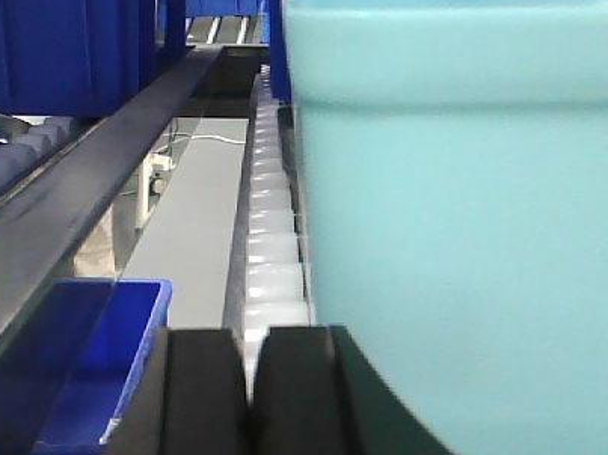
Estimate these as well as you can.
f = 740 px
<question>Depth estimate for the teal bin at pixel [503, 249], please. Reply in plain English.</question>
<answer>The camera is separated from the teal bin at pixel [503, 249] by 0.183 m.</answer>
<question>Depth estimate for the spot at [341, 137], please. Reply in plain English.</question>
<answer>The camera is separated from the spot at [341, 137] by 0.149 m.</answer>
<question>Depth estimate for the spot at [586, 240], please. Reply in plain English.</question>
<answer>The camera is separated from the spot at [586, 240] by 0.188 m.</answer>
